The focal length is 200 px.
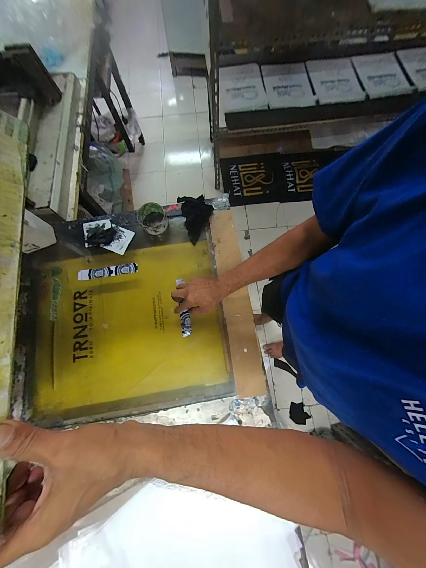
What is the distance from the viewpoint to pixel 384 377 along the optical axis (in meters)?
0.178

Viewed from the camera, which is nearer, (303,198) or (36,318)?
(36,318)

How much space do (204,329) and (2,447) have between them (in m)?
0.456

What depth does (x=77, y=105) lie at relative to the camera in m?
0.764

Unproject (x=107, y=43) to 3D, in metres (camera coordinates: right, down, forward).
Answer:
(-0.513, -1.168, 0.966)

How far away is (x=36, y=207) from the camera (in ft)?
2.037

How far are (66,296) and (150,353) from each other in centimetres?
31.1

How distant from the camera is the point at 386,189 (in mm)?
208

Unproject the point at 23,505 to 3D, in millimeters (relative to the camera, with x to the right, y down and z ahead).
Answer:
(-179, 208, 187)

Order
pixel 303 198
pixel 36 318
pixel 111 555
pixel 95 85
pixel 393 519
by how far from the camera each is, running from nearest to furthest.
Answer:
pixel 393 519 < pixel 111 555 < pixel 36 318 < pixel 95 85 < pixel 303 198

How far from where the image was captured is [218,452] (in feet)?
0.691

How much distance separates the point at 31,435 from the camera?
0.167 m

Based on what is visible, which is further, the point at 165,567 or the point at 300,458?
the point at 165,567

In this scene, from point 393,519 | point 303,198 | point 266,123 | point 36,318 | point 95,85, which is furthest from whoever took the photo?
point 303,198

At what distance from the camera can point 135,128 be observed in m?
1.392

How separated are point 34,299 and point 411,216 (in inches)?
31.41

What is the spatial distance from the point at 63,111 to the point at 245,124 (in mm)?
925

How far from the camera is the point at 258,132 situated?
1135 mm

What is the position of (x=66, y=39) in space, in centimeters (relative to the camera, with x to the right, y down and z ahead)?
(-58.9, -98.7, 80.1)

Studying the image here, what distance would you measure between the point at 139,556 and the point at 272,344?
3.318 ft

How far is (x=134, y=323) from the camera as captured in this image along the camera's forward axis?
1.931ft

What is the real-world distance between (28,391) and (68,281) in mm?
303

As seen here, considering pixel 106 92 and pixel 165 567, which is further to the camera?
pixel 106 92
